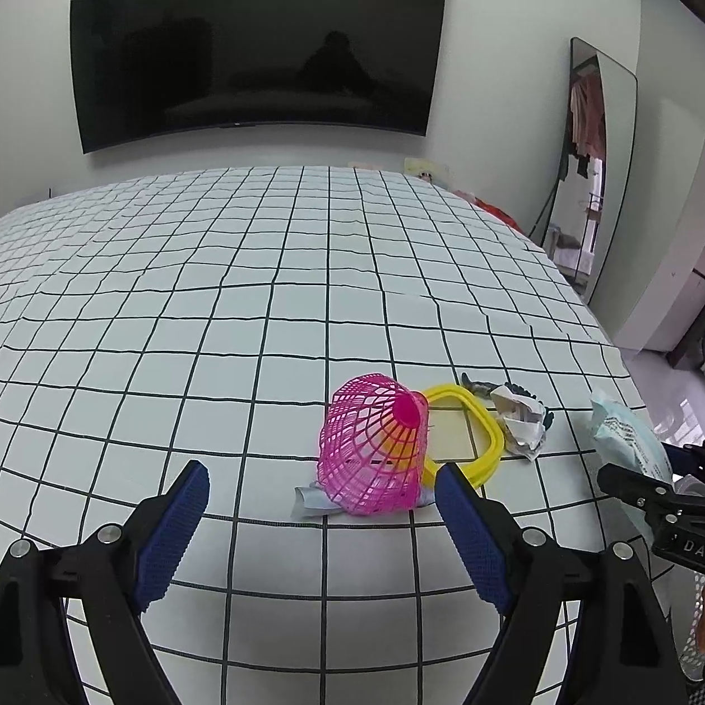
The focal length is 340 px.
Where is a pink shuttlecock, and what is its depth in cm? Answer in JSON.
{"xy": [383, 476], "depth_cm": 14.0}
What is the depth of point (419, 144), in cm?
109.1
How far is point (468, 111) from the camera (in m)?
0.950
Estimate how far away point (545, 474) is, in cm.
18.5
